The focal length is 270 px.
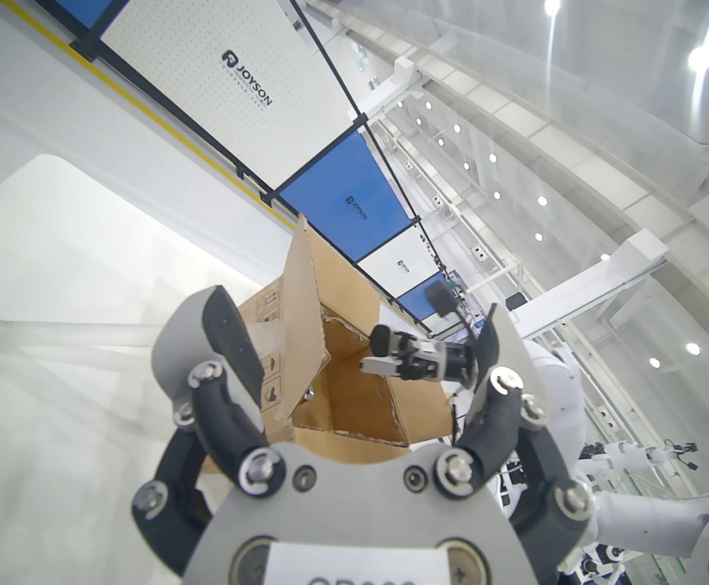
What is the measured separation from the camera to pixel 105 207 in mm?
402

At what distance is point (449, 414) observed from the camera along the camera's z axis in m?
0.560

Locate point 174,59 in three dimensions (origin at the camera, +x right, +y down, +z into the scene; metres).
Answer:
(-1.179, -1.489, 1.557)

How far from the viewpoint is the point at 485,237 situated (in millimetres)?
6512

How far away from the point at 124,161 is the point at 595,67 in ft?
19.345

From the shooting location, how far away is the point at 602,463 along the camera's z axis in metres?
1.505

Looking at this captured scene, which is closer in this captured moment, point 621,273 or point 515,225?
point 621,273

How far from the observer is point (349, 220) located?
288.2cm

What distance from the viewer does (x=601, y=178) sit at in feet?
14.373

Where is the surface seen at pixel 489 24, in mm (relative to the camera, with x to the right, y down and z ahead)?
(2339, -4851, 4368)

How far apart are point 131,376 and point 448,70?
7.795m

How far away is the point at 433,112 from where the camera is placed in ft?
21.573

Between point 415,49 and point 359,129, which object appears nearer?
point 359,129

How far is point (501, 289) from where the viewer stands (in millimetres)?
6183

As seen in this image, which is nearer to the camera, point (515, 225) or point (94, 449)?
point (94, 449)

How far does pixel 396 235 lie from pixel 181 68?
2402mm

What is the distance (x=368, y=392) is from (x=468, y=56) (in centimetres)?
734.8
